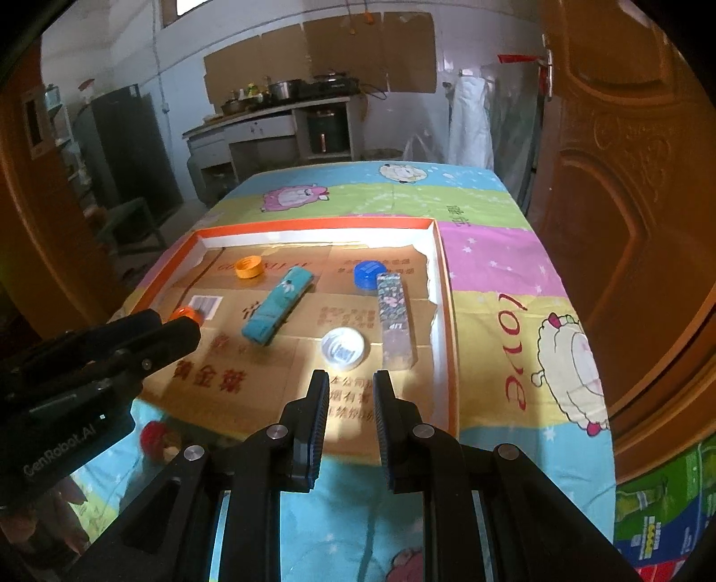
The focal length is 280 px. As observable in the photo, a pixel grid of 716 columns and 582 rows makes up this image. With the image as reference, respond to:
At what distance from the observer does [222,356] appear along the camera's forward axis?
206 millimetres

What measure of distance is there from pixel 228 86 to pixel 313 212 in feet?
7.171

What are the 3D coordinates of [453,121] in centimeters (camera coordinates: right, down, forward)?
(49.0, -89.7, 105.8)

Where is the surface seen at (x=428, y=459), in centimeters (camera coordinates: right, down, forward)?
(2.1, 4.2, 6.7)

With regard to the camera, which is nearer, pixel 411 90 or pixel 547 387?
pixel 547 387

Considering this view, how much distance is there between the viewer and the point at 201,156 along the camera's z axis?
1519 mm

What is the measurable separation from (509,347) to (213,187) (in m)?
2.183

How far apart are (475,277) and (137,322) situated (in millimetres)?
276

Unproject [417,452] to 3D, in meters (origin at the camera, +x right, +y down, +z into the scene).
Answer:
(0.019, 0.043, 0.072)

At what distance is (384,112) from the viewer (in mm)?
1547

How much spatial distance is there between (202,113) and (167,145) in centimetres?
56.1

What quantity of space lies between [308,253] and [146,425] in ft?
0.767

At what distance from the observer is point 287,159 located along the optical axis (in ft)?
5.580

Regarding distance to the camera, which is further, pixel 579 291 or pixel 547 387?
pixel 579 291

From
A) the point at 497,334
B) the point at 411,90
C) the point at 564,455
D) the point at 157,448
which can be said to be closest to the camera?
the point at 564,455

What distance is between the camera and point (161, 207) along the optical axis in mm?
2142

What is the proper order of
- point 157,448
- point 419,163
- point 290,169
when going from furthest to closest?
point 290,169 > point 419,163 > point 157,448

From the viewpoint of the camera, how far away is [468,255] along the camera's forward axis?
27.0 centimetres

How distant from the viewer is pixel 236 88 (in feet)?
4.983

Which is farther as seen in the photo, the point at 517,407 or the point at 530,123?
the point at 530,123

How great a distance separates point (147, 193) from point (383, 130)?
217.9cm

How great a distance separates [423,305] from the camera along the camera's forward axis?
222 mm

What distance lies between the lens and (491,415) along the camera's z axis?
0.509 feet
